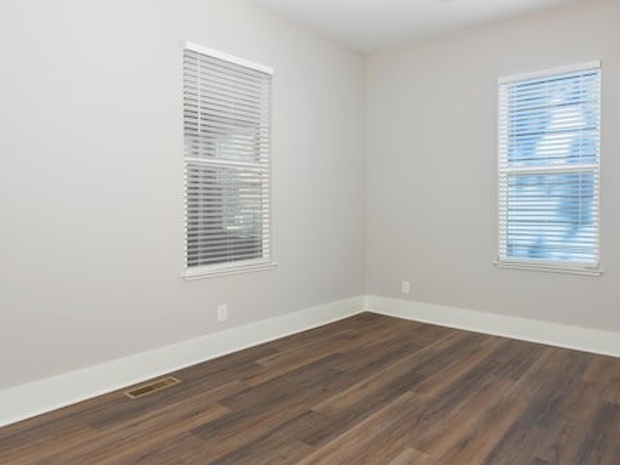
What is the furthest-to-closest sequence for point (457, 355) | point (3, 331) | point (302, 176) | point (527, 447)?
1. point (302, 176)
2. point (457, 355)
3. point (3, 331)
4. point (527, 447)

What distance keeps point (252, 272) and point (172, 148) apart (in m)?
1.23

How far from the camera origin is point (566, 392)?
8.80 ft

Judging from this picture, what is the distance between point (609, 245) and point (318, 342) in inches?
101

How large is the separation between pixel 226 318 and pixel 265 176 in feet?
4.10

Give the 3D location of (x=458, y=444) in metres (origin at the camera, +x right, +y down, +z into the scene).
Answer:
(0.76, 1.07, 2.18)

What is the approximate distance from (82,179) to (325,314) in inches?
101

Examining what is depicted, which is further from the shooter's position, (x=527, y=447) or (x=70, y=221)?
(x=70, y=221)

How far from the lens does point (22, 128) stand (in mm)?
2628

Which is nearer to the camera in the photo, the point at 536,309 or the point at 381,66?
the point at 536,309

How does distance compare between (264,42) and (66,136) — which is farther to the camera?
(264,42)

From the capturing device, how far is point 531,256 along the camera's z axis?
3.68 m

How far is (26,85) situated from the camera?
2629 millimetres

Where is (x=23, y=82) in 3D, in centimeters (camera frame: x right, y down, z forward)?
(-160, -86, 262)

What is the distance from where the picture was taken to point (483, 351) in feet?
11.5

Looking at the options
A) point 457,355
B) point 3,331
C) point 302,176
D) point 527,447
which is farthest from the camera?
point 302,176

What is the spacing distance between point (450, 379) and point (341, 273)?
6.33 feet

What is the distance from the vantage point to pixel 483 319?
401cm

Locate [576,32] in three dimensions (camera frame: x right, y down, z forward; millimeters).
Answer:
(2241, -1686, 3320)

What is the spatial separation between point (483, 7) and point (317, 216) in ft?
8.01

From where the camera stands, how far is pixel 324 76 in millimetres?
4397

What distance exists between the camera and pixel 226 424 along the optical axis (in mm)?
2517

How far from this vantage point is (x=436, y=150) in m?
4.30
